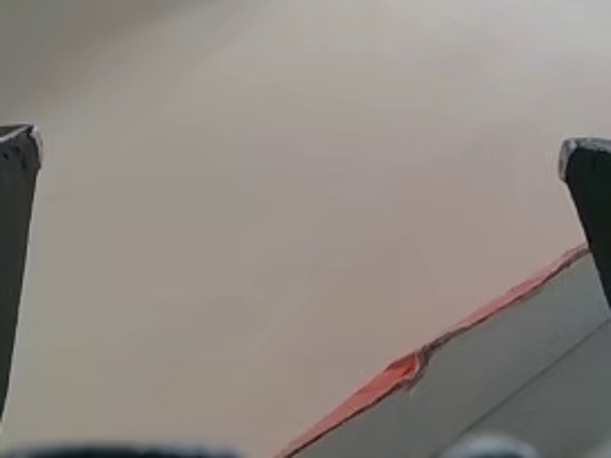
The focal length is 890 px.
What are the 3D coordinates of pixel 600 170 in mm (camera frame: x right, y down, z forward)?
(31, -6, 97)

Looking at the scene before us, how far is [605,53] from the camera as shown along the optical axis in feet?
0.97

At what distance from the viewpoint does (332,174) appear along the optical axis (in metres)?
0.26

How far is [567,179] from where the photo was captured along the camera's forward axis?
10.7 cm

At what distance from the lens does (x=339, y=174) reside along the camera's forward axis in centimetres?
26.1

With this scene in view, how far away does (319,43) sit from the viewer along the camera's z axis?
0.970 feet

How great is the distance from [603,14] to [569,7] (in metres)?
0.01

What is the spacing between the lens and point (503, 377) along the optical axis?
0.21 meters

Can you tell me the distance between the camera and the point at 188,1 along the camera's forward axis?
0.31 meters

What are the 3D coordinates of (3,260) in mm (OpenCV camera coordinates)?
(-30, 3, 88)

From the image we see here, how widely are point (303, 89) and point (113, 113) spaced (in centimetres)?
6.0

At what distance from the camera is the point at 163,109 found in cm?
27.4

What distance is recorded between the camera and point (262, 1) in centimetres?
30.8

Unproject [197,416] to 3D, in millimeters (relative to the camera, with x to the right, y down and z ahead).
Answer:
(-25, 42, 211)
